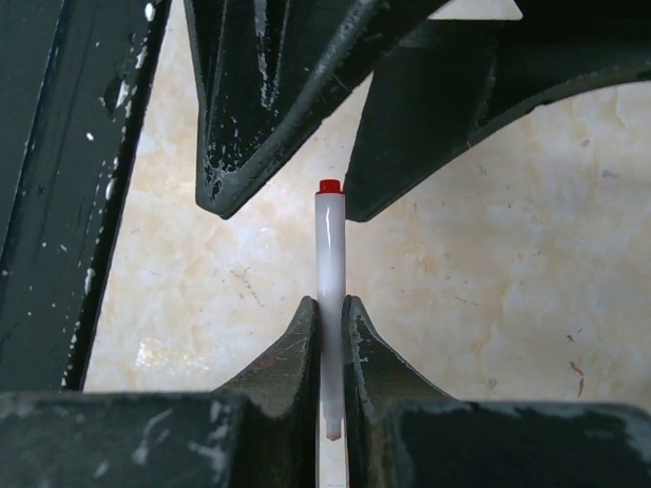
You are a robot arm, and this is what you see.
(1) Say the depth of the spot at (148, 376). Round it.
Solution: 31 centimetres
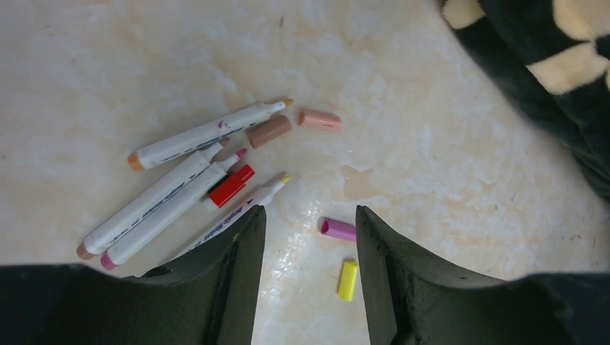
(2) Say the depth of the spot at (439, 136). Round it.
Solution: 28 centimetres
